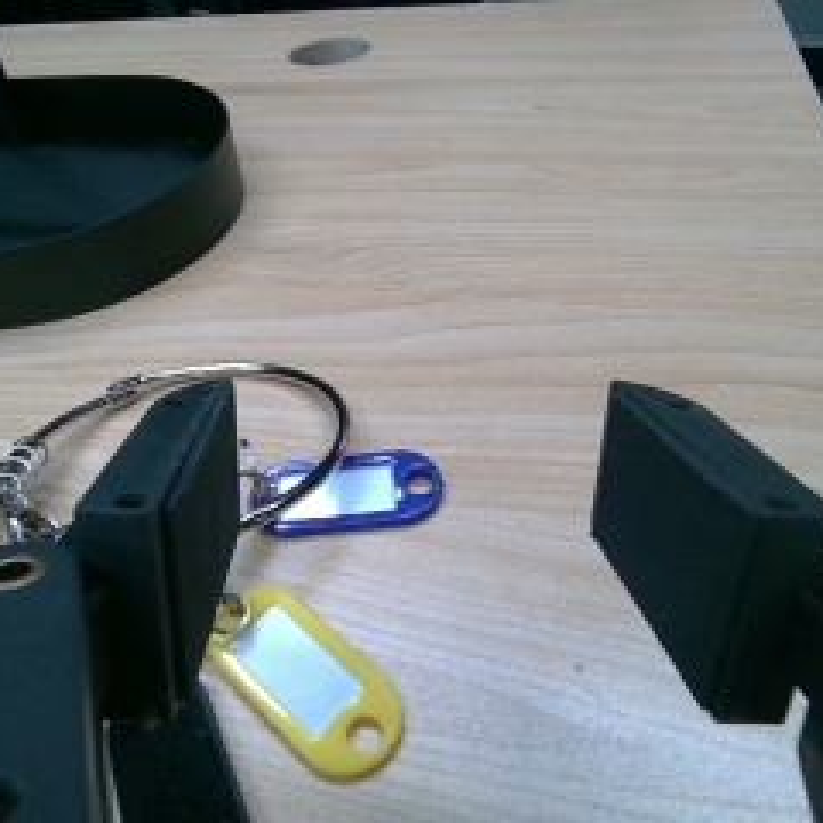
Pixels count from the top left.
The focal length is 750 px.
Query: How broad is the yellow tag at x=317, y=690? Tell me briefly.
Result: Just about 20 mm.
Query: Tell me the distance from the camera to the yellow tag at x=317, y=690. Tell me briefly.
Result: Its depth is about 146 mm.
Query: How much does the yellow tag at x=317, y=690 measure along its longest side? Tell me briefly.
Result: Roughly 42 mm.
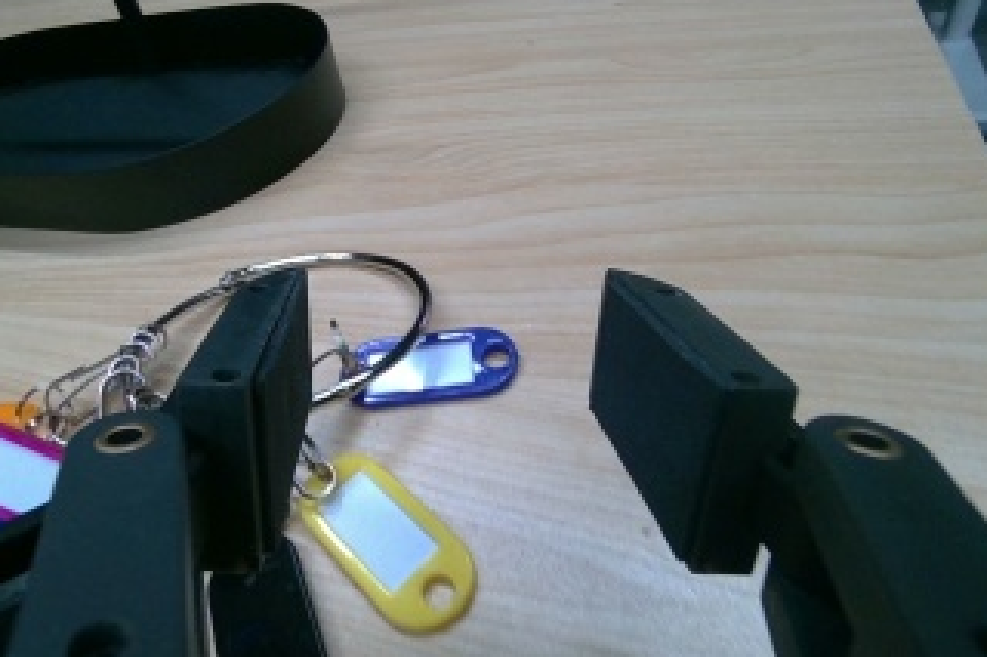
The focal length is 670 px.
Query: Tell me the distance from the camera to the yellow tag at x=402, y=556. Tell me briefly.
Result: Its depth is about 141 mm.
